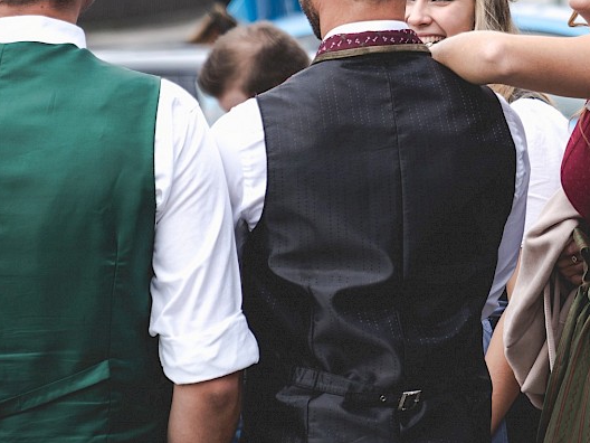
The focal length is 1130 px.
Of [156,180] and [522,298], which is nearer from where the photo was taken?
[156,180]

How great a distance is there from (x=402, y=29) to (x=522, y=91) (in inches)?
45.2

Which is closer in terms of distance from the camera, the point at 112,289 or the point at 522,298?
the point at 112,289

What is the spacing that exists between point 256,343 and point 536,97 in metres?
1.38

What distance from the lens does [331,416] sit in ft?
6.76

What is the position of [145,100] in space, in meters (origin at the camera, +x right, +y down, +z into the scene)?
(-0.27, -0.22, 2.03)

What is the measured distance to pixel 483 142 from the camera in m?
2.19

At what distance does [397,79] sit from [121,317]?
68 cm

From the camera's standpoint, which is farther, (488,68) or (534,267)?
(534,267)

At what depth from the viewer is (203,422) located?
6.96ft

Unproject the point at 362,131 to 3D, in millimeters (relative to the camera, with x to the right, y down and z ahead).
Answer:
(125, -166, 2087)

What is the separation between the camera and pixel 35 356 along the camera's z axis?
6.57ft

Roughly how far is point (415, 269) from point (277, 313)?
268 mm

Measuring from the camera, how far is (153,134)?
201 cm

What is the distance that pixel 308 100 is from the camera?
2.09 meters

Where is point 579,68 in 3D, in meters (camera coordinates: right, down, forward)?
(0.57, -0.30, 2.24)

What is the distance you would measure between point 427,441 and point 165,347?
51cm

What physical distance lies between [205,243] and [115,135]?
0.81 ft

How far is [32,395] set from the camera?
2.01 metres

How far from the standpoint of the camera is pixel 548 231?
2.65 metres

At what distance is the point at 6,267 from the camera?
1984mm
